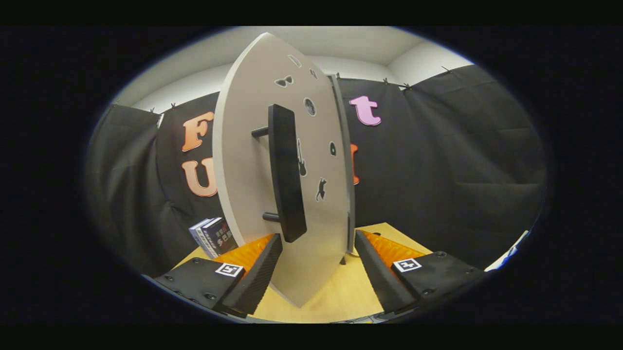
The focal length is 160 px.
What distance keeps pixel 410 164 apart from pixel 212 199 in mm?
1437

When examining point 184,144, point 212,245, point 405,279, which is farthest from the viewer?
point 184,144

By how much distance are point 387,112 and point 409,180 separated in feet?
1.939

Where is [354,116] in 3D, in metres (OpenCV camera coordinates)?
(0.264, -0.492, 0.957)

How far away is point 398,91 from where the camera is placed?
958mm

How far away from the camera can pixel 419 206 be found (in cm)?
105.1

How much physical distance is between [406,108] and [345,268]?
129.4 cm

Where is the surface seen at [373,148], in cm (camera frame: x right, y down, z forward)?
(38.7, -25.4, 98.8)

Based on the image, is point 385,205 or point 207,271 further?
point 385,205

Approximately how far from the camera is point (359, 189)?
100.9 cm

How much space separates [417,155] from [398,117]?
357mm

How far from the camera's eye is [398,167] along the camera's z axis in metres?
1.010

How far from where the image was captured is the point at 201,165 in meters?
0.896

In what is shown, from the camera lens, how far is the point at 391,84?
3.123 feet

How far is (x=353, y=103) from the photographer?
0.951 metres

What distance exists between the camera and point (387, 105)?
0.970 metres

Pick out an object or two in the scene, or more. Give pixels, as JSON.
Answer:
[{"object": "yellow wooden table", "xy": [340, 291]}, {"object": "cabinet door", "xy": [243, 161]}]
